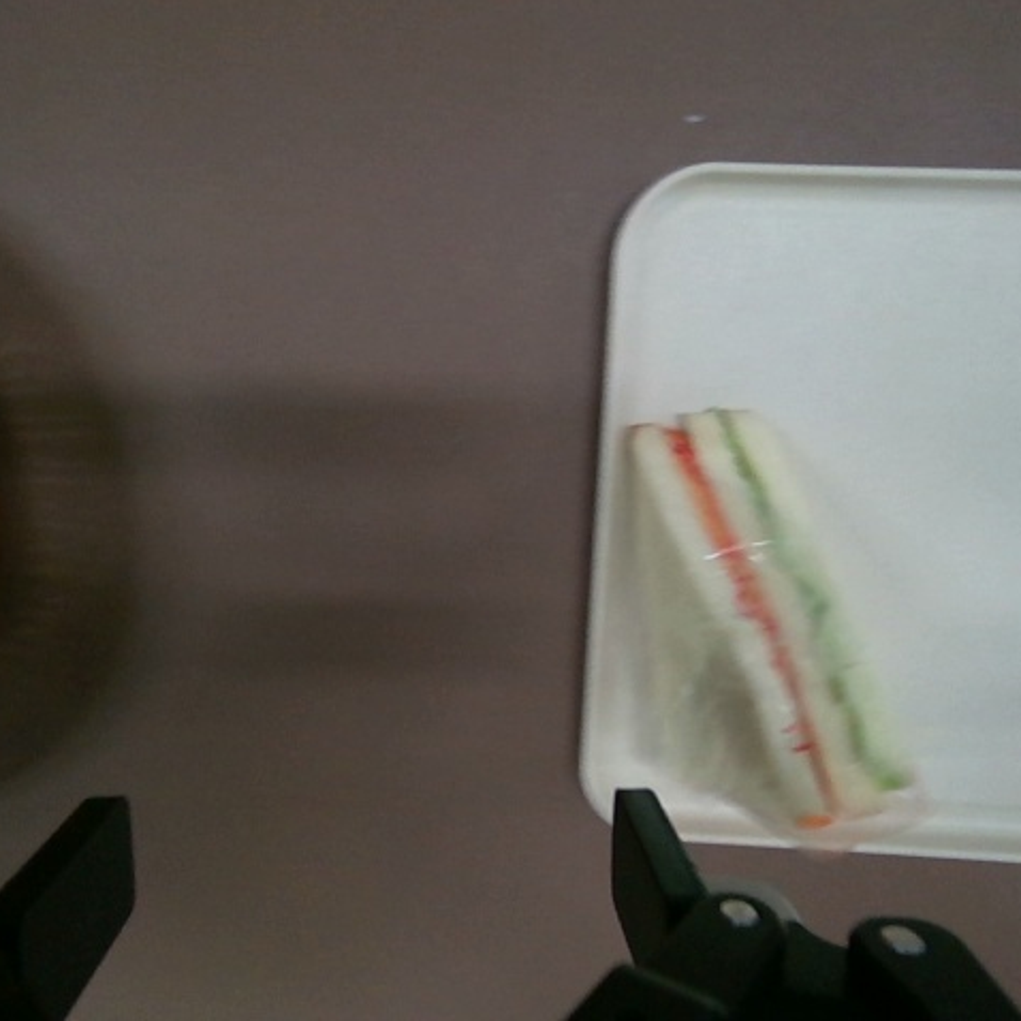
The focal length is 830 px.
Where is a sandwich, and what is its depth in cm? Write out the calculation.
Location: (772, 716)
Endpoints: (652, 427), (817, 837)
Apparent span = √((817 − 652)² + (837 − 427)²) = 442 px
True span ≈ 14.9 cm
Distance = focal length × true span ÷ apparent span = 830 × 14.9 ÷ 442 = 28.0 cm
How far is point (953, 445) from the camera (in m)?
0.310
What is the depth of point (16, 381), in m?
0.331
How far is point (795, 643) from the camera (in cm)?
26.2
